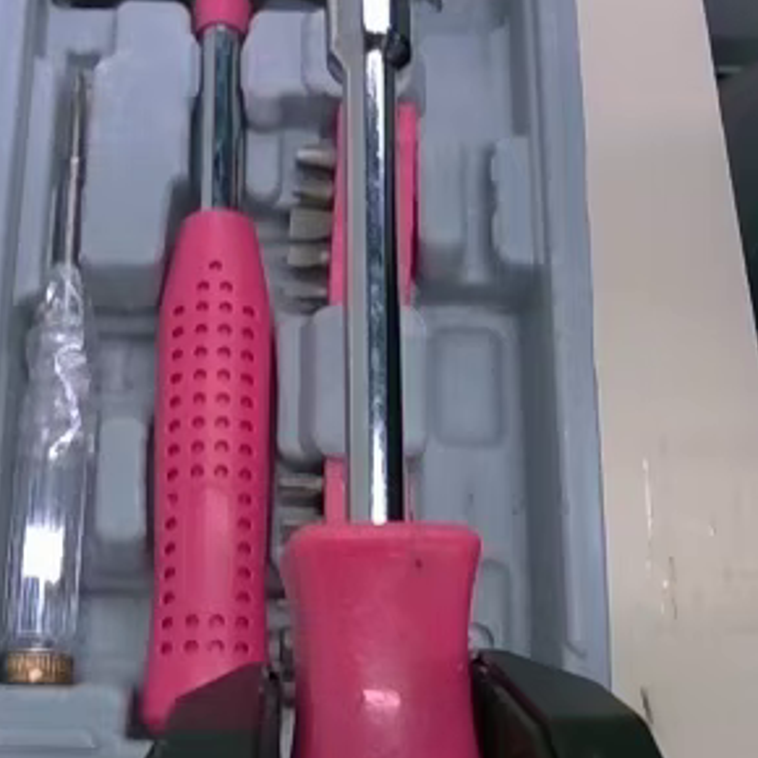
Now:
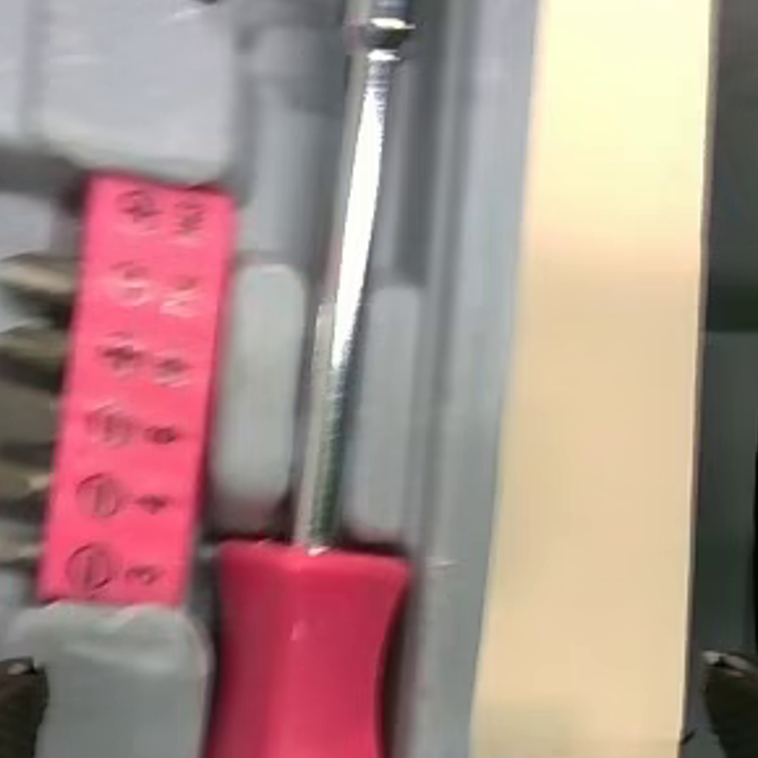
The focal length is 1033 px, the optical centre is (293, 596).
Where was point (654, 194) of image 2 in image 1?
[676, 89]
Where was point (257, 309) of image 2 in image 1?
[434, 159]
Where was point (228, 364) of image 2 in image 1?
[421, 187]
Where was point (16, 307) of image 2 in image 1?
[304, 175]
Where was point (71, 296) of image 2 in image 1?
[334, 162]
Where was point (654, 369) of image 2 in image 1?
[693, 186]
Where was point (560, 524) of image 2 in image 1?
[644, 279]
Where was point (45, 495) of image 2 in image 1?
[327, 262]
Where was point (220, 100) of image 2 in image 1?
hidden
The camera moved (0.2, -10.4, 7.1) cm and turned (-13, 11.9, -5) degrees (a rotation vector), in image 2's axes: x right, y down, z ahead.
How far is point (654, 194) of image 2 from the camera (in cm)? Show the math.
Match in image 1: (676, 89)
Lens distortion: small
With the camera's turn undone = (676, 89) rotated by (13, -11.9, 5) degrees = (539, -167)
Disparity in y = -167 − 194 = -361 px
Pixels from centre = -167 − 596 = -763 px
Depth = (focal length × move down − pixels from centre × move ahead) / disparity = (1033 × (-10.4) − (-763) × 7.1) / (-361) = (-10743.2 − (-5417.3)) / (-361) = -5325.9 / (-361) = 14.8 cm
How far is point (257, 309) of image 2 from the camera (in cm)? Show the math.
Match in image 1: (434, 159)
Lens distortion: small
With the camera's turn undone = (434, 159) rotated by (13, -11.9, 5) degrees = (275, -139)
Disparity in y = -139 − 309 = -448 px
Pixels from centre = -139 − 596 = -735 px
Depth = (focal length × move down − pixels from centre × move ahead) / disparity = (1033 × (-10.4) − (-735) × 7.1) / (-448) = (-10743.2 − (-5218.5)) / (-448) = -5524.7 / (-448) = 12.3 cm
